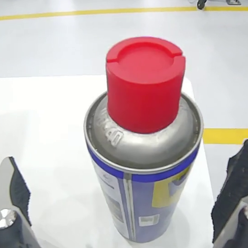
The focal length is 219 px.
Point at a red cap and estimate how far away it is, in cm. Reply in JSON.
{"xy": [143, 83], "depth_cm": 8.1}
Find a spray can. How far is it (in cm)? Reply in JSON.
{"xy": [143, 161], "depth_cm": 10.2}
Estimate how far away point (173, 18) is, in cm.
180.3
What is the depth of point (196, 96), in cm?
123.5
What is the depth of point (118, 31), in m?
1.742
